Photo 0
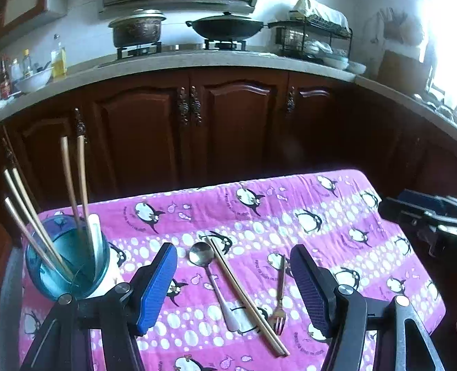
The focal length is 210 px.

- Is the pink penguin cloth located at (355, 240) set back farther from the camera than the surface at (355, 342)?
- yes
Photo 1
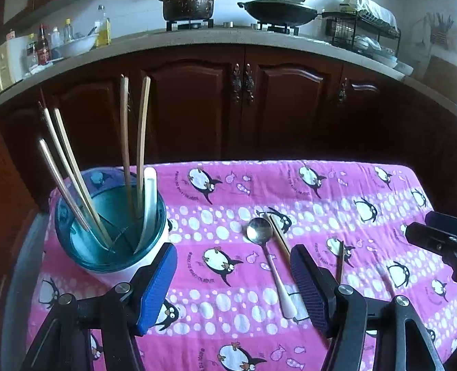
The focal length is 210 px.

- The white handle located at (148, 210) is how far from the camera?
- approximately 20.3 cm
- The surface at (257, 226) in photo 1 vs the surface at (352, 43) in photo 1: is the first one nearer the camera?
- yes
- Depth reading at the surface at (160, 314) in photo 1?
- approximately 21.5 cm
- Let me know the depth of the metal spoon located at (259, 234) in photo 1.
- approximately 31.1 cm
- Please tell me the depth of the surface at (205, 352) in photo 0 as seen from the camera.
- approximately 21.2 cm
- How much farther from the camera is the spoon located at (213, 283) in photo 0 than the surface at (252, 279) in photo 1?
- 4.0 cm
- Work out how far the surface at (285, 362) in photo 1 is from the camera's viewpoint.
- approximately 17.1 cm
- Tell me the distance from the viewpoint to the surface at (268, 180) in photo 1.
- approximately 35.3 cm
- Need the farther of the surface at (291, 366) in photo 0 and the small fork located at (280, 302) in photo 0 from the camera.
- the small fork located at (280, 302) in photo 0
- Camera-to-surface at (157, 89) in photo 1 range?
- approximately 64.6 cm
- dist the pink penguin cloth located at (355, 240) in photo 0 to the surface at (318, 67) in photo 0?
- approximately 72.2 cm
